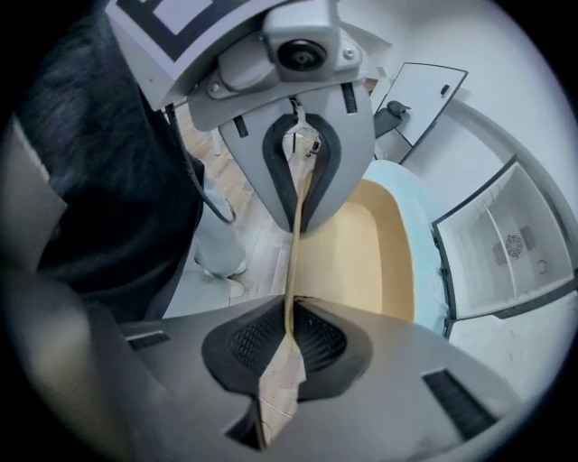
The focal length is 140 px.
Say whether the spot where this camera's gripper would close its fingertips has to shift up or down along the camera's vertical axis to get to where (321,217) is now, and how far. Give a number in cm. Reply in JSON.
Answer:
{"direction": "up", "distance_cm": 6.3}

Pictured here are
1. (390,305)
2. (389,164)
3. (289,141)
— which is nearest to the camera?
(390,305)

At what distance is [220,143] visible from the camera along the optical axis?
153.1cm

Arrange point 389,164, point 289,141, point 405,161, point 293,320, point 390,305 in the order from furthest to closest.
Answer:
point 289,141 > point 405,161 > point 389,164 > point 390,305 > point 293,320

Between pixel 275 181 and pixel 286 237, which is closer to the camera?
pixel 275 181

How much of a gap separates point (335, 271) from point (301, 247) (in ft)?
0.157

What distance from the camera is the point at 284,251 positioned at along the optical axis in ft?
3.642

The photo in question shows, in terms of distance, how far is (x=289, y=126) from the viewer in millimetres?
66

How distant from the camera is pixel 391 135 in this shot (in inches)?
60.26

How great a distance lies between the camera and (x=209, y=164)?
4.638 feet

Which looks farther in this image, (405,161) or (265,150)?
(405,161)

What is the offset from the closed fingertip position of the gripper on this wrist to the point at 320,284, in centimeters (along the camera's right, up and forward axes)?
(3.9, -0.6, 3.1)

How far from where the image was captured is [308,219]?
112 mm

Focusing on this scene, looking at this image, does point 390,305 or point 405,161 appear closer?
point 390,305

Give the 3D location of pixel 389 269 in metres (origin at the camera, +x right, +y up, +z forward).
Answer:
(0.125, -0.051, 0.146)

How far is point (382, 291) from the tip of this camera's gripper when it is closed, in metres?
0.132

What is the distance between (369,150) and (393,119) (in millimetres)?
1775

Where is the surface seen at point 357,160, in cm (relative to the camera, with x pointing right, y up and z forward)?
(4.1, 4.3, 7.4)

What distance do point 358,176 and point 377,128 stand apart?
5.970 ft

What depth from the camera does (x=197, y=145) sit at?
154.7 cm

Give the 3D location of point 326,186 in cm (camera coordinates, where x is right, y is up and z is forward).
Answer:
(2.5, 3.0, 9.1)

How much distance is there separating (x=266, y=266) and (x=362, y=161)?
40.94 inches

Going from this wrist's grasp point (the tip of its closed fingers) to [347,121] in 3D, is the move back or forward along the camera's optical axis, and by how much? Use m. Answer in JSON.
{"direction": "back", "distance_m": 0.048}

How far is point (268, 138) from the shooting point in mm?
71

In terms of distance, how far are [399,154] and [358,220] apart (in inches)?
85.57

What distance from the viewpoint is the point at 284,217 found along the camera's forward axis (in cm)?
11.3

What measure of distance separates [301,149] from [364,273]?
2.171 metres
